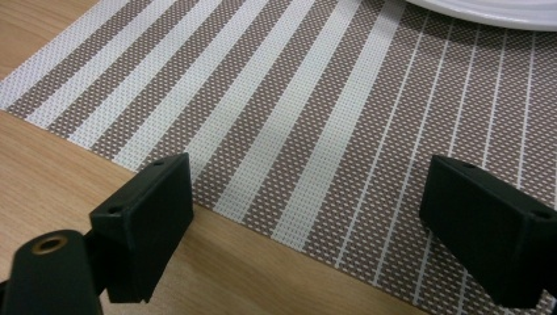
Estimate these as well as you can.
Query: Quick check: how far is the point at (318, 188) from the point at (188, 41) (mm)? A rough figure will do.
Result: 96 millimetres
Query: Depth to the point at (381, 19), please. Use mm. A rough figure will do.
Result: 145 millimetres
Query: Does the point at (318, 188) appear closer to the camera than the point at (526, 66) in this picture? Answer yes or no.
Result: yes
